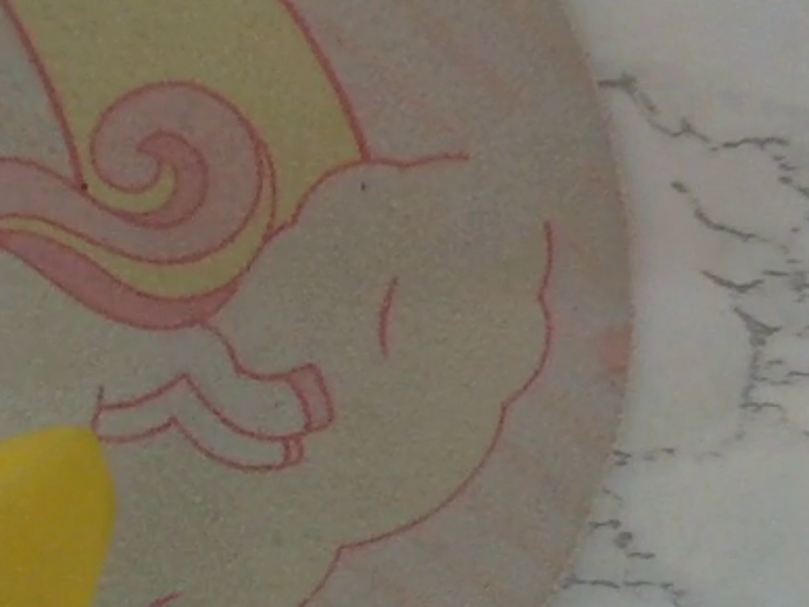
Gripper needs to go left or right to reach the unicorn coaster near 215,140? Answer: Left.
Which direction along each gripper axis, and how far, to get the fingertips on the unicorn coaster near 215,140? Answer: Left 3.2 centimeters, up 3.1 centimeters, forward 2.5 centimeters.
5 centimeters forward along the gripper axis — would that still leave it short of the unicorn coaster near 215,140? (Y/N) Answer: N.
